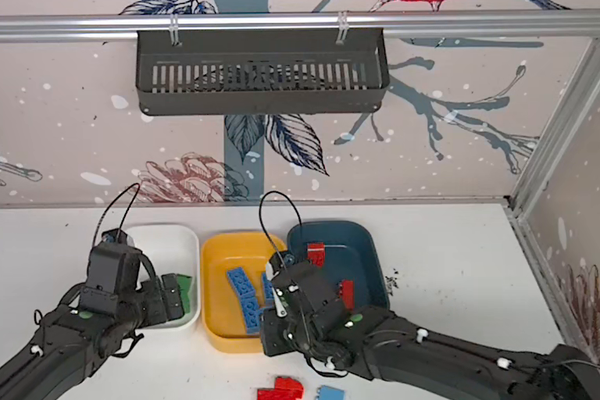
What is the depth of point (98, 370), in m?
0.654
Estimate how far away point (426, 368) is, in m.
0.576
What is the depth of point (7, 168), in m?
1.202
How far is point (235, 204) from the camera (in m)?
1.287
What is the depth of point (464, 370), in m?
0.546
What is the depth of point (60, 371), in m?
0.572
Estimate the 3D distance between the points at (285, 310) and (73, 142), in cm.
65.4
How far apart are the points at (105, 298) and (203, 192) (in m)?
0.607
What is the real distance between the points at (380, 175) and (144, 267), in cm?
69.8
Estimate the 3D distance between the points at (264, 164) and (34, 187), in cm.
50.0
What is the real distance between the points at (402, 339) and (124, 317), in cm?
34.1
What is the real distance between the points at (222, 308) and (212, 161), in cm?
32.9
